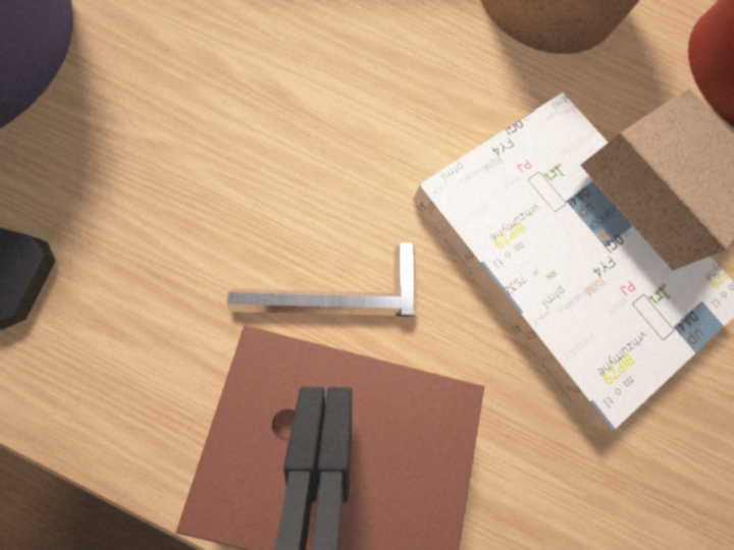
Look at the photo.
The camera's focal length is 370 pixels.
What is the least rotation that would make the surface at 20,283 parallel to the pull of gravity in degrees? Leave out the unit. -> 78
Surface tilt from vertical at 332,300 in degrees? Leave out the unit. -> 90
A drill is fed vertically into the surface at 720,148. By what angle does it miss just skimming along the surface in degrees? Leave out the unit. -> 72
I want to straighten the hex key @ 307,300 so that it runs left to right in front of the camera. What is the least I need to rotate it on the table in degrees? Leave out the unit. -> 1
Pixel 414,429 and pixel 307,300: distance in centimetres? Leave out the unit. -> 6.0
